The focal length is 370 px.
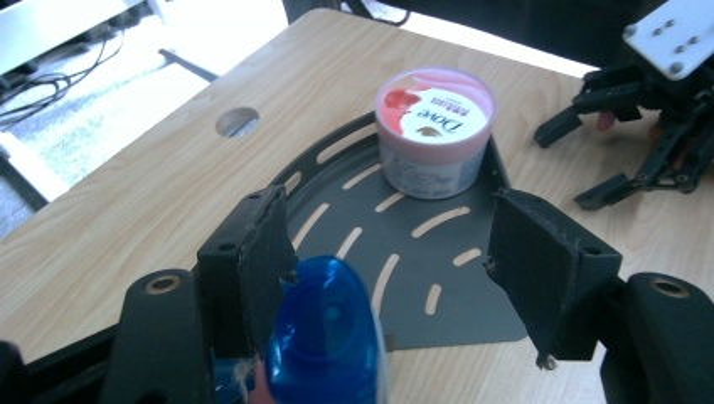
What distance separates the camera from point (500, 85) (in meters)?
0.410

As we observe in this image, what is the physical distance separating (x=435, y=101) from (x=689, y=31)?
0.530 feet

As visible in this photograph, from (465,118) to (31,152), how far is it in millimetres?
1671

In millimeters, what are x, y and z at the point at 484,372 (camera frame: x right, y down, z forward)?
(84, 113, 241)

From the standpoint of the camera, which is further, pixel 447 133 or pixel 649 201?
pixel 649 201

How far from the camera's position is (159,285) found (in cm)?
6.7

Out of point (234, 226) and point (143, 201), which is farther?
point (143, 201)

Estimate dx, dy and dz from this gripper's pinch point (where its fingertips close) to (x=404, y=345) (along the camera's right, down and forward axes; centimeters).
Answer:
(2.4, 9.2, 14.0)

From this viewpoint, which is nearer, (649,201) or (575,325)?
(575,325)

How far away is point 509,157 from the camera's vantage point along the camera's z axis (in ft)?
1.138

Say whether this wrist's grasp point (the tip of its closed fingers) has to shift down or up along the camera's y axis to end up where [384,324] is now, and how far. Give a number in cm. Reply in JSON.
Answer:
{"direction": "down", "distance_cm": 8.1}

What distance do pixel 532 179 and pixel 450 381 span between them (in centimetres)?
19.2

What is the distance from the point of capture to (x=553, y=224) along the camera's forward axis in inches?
3.10

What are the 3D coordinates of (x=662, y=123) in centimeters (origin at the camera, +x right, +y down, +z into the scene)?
(23.0, -6.0, 27.3)

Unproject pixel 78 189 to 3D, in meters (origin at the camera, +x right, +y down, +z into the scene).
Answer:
(-0.288, -0.014, 0.374)

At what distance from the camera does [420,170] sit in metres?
0.293

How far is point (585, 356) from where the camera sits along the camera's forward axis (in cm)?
7.5

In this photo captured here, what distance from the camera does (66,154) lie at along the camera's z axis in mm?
1329

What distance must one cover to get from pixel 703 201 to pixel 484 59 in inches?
10.15

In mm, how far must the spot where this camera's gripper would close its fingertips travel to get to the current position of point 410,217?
205

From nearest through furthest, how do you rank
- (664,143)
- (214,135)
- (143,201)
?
(664,143) < (143,201) < (214,135)

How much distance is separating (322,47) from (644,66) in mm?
352

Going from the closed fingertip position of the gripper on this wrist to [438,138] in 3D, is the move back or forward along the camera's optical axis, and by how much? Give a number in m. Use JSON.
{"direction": "forward", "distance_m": 0.156}

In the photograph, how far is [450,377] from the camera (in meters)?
0.241

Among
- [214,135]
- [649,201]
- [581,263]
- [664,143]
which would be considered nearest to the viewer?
[581,263]

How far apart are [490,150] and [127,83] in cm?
173.6

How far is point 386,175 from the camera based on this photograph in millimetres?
333
